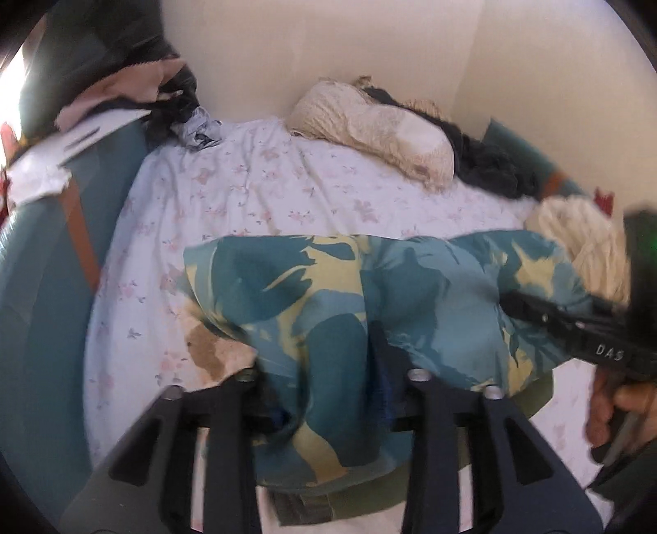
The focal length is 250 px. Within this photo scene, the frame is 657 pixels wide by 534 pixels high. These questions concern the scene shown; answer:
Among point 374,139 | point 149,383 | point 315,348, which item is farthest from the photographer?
point 374,139

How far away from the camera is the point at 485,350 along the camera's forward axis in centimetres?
12.3

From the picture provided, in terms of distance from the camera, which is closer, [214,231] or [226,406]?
[226,406]

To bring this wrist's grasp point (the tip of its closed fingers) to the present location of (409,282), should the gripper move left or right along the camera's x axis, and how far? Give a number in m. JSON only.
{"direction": "right", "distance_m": 0.040}

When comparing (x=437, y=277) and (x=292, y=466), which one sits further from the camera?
(x=437, y=277)

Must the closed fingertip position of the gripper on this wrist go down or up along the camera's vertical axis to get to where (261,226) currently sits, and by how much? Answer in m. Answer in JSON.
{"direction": "up", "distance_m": 0.106}

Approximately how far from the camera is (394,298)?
117 millimetres

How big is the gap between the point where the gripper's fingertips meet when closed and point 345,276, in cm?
3.6

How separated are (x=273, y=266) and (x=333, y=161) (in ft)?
2.059

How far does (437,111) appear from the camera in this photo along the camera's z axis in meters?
1.056

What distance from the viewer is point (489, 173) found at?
73.9 cm

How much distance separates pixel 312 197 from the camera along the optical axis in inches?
21.23

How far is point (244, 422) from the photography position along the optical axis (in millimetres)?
61

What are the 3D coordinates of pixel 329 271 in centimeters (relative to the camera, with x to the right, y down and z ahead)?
(0.0, 0.3, 11.3)

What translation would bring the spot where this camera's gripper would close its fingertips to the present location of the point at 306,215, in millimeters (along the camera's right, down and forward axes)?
(-46, -135, 367)

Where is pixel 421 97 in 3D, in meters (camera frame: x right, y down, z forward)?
(0.463, -0.850, 1.021)

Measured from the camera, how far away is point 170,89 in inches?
18.00

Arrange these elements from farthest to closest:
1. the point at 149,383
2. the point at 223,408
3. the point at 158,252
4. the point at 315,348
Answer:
1. the point at 158,252
2. the point at 149,383
3. the point at 315,348
4. the point at 223,408

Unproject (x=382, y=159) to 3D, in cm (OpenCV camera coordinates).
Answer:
(16.3, -32.3, 72.1)

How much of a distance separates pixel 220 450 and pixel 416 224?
0.556m

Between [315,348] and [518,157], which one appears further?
[518,157]

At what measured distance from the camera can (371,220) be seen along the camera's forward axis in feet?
1.697

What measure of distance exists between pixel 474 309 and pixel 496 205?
78.9 cm

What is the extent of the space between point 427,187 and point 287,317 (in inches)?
27.21

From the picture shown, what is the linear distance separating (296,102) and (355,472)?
1.106 meters

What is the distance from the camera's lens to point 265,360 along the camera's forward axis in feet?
0.301

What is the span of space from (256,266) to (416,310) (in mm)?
80
